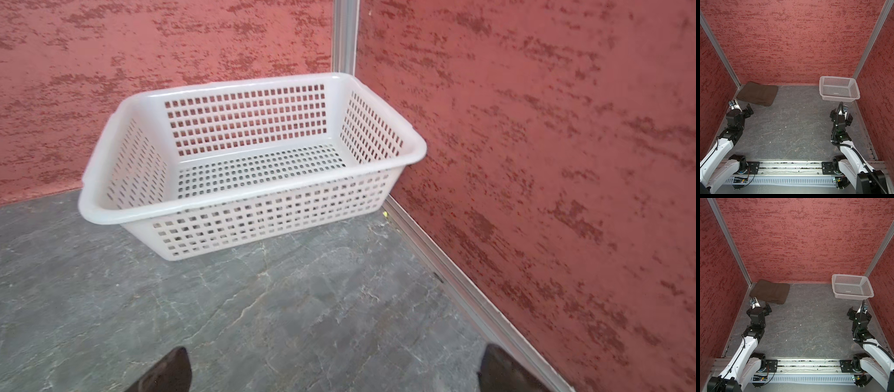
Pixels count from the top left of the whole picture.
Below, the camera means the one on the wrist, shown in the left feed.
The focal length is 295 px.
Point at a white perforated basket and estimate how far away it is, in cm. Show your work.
Pixel: (234, 205)
Opposite edges: (82, 187), (423, 139)
Size in pixels = √((423 − 82)² + (187 − 139)²) = 344 px
Real size ≈ 34.6 cm
Distance from the camera = focal length × real size / size in pixels = 295 × 34.6 / 344 = 29.7 cm
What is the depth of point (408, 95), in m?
0.415
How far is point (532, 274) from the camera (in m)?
0.309
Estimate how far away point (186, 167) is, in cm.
46.1
